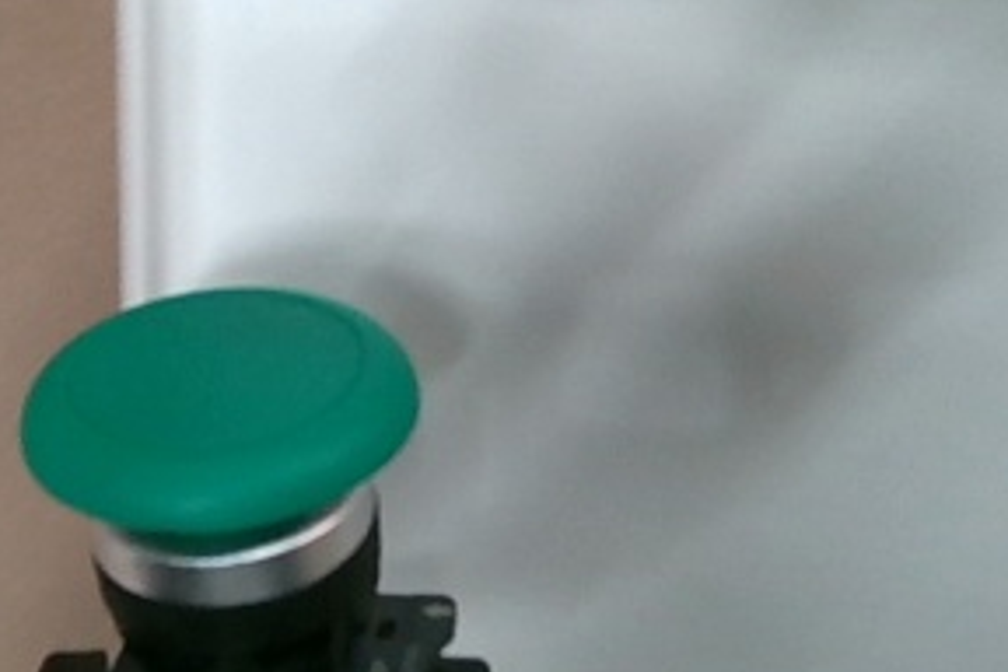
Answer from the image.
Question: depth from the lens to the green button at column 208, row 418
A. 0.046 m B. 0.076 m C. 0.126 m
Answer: C

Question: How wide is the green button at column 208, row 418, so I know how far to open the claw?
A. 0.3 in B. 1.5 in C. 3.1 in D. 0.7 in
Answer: B

